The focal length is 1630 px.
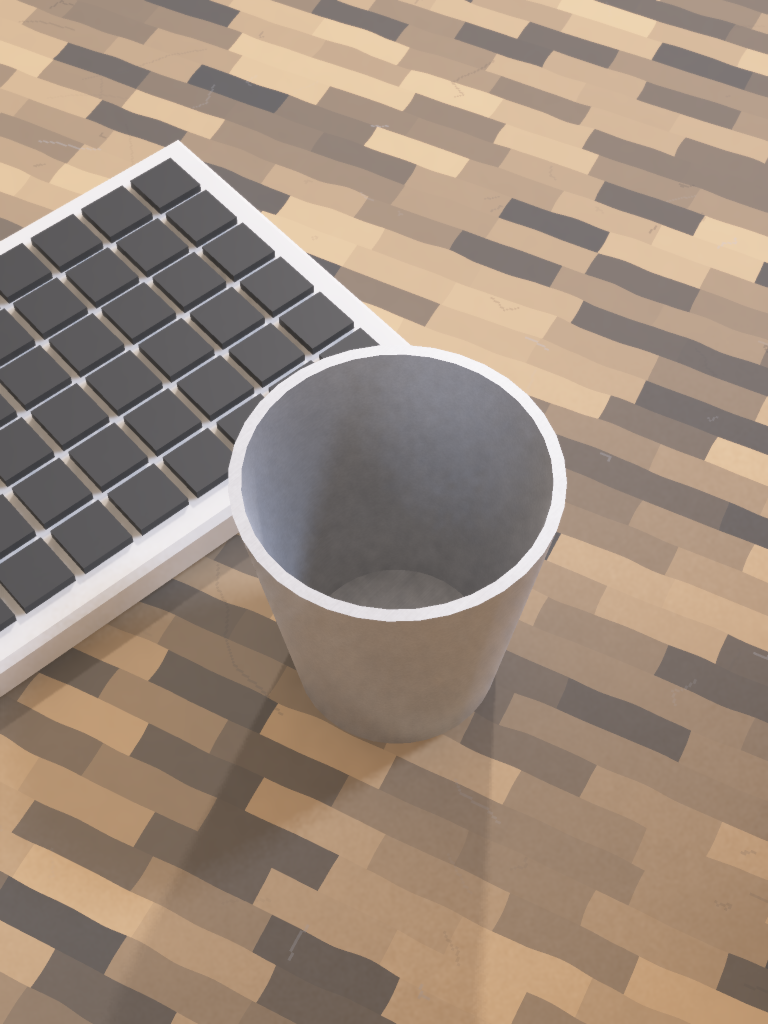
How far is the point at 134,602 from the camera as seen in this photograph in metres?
0.448

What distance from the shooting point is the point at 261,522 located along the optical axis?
39.2 centimetres

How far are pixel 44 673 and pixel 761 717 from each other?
0.192 m

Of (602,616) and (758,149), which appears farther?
(758,149)

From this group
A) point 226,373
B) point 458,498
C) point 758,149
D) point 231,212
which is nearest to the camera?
point 458,498

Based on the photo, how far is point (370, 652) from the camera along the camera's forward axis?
1.212ft

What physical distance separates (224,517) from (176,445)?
28 mm

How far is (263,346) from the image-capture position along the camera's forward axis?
0.481m

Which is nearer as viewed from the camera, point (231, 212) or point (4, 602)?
point (4, 602)

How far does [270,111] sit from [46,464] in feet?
0.558

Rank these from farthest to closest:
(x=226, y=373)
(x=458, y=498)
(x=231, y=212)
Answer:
(x=231, y=212)
(x=226, y=373)
(x=458, y=498)

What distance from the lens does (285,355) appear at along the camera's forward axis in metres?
0.479

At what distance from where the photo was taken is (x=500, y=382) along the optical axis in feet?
1.274

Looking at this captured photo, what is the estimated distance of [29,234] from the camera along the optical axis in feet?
1.676

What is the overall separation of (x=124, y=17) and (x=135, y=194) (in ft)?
0.346

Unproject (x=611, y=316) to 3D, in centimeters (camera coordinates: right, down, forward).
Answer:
(7.1, -6.1, 50.9)

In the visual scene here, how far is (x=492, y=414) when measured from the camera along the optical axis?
1.298 ft

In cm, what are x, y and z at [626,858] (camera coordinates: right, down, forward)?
(6.1, 8.7, 40.9)

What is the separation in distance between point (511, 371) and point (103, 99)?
183 mm

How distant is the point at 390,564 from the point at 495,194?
0.502ft

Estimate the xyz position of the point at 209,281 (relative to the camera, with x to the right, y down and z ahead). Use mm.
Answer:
(-53, -70, 495)

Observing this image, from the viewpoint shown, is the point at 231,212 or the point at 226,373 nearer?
the point at 226,373

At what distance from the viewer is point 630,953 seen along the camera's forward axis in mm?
395
